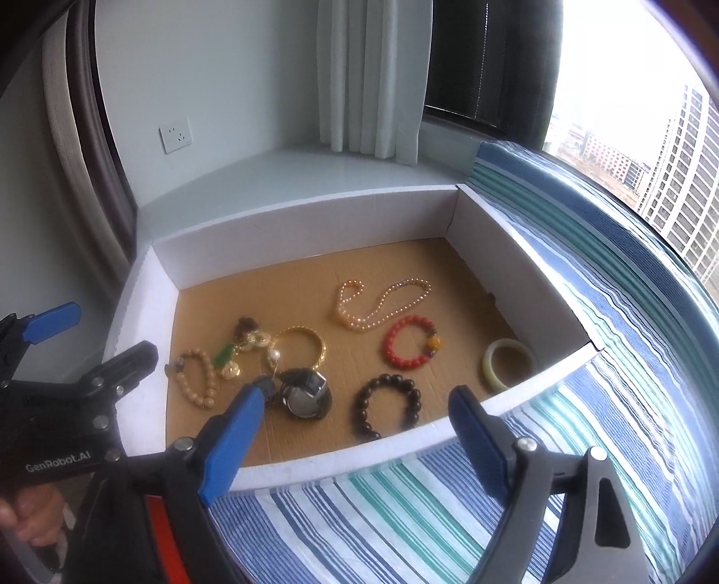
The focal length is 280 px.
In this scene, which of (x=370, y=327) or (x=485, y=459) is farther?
(x=370, y=327)

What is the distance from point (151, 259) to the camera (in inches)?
10.87

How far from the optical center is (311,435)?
0.793 ft

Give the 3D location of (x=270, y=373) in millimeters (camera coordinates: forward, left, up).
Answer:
(281, 90, -69)

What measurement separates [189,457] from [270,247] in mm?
321

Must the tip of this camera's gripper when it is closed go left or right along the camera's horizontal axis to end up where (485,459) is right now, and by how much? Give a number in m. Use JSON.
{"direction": "right", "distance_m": 0.042}

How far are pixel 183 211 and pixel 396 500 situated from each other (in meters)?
0.679

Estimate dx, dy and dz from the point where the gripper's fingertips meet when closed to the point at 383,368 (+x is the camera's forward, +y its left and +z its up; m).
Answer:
(0.159, -0.030, -0.026)

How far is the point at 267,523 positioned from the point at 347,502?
0.079 metres

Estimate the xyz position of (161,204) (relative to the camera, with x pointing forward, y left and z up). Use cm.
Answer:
(56.7, 51.7, 28.2)

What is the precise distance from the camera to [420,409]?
0.259 meters

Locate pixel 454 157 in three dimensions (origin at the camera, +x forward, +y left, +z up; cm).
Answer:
(60.4, -26.2, 39.5)

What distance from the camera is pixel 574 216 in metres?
0.422

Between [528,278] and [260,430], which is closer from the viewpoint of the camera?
[260,430]

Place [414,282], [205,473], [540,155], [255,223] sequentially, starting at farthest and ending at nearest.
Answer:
1. [540,155]
2. [414,282]
3. [255,223]
4. [205,473]

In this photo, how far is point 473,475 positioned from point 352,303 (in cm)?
24.0

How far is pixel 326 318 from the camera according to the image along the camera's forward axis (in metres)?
0.326

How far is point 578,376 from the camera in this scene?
0.893 ft

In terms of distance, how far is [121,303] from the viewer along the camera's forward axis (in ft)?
0.691

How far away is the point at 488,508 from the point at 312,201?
0.396 metres

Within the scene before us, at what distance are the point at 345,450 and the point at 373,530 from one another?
0.389 feet

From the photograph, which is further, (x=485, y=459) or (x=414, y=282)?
(x=414, y=282)

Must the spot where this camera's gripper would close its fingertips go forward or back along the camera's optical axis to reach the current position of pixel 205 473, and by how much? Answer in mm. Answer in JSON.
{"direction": "back", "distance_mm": 68}

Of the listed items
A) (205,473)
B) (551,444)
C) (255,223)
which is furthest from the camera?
(255,223)

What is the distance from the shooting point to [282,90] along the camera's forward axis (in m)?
0.608

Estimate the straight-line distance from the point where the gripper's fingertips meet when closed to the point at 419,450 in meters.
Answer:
0.067

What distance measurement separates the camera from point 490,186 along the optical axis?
0.554 metres
